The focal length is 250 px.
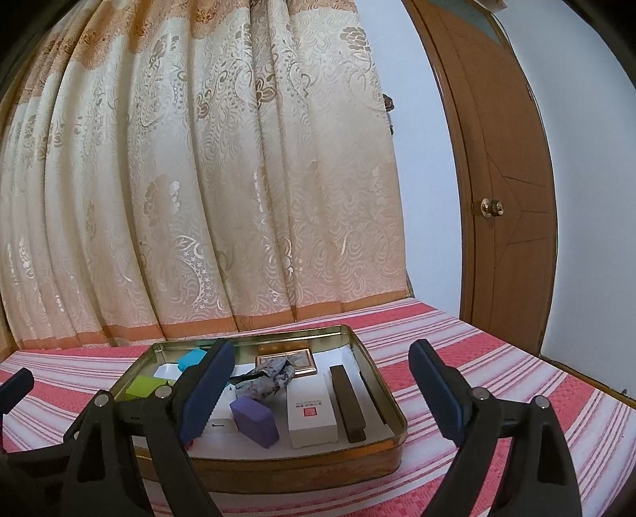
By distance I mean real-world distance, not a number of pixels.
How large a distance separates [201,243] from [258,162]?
0.169m

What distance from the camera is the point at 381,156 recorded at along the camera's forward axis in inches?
16.64

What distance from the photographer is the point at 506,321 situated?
756 millimetres

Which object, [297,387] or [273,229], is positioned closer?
[297,387]

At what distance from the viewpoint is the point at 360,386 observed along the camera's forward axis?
255 mm

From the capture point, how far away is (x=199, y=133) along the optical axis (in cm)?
38.8

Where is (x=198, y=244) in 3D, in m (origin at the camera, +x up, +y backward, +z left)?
(0.050, -0.382, 0.210)

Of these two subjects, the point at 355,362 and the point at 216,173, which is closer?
the point at 355,362

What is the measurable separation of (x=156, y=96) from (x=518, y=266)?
3.934 feet

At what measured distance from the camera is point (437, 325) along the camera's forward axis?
1.260 feet

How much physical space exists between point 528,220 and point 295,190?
934mm

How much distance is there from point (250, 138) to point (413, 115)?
0.455 meters

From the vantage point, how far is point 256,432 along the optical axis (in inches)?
6.74

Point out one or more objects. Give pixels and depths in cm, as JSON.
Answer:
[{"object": "brown wooden door", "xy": [508, 199], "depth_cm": 65.7}, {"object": "crumpled grey patterned wrapper", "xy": [270, 376], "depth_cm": 22.3}, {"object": "purple block", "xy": [254, 422], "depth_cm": 16.7}, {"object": "long dark brown bar", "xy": [349, 402], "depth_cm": 20.0}, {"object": "red stamp", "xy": [312, 414], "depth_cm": 18.8}]

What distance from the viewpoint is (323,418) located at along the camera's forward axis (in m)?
0.181

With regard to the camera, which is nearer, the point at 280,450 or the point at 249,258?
the point at 280,450

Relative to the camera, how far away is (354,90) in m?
0.371

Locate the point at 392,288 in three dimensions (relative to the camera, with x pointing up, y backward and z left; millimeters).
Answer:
(-33, -519, -158)
